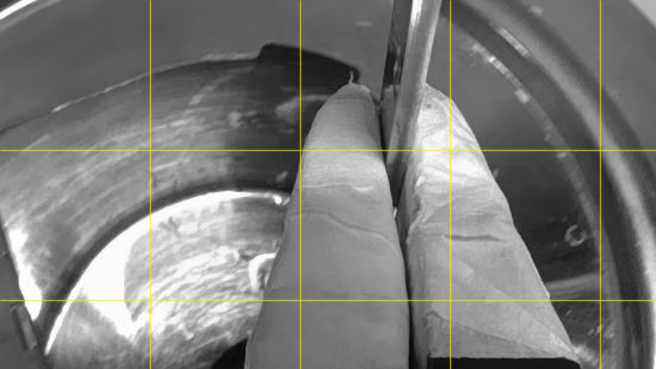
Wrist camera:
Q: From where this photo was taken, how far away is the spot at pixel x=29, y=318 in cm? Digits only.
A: 19.4
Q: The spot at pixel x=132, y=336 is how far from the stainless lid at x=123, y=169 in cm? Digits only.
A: 4.6
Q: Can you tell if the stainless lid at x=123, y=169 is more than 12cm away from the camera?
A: yep
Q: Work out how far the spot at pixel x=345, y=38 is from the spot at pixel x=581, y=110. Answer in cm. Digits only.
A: 7.2
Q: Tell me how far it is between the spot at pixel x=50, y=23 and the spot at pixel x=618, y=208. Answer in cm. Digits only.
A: 17.0
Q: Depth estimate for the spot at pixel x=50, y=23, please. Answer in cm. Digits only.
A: 22.3
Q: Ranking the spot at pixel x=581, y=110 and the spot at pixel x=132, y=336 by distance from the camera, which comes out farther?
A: spot at pixel x=581, y=110
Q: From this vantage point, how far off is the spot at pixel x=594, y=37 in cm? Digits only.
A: 23.8
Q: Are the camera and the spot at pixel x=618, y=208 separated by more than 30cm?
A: nope
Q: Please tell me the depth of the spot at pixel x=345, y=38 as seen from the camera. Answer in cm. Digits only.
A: 23.0
